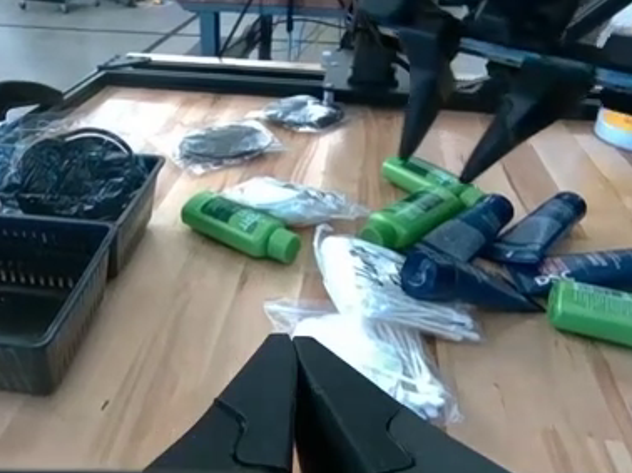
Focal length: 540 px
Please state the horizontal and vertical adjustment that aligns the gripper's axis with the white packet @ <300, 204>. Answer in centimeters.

3.8 cm right, 4.2 cm down

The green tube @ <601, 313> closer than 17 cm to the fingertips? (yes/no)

no

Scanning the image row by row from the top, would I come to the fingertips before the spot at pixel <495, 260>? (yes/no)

no

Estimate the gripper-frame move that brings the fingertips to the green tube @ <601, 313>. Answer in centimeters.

21.3 cm right, 8.1 cm down, 20.9 cm forward

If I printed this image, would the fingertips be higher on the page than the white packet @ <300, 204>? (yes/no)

no

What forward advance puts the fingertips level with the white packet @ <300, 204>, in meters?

0.337 m

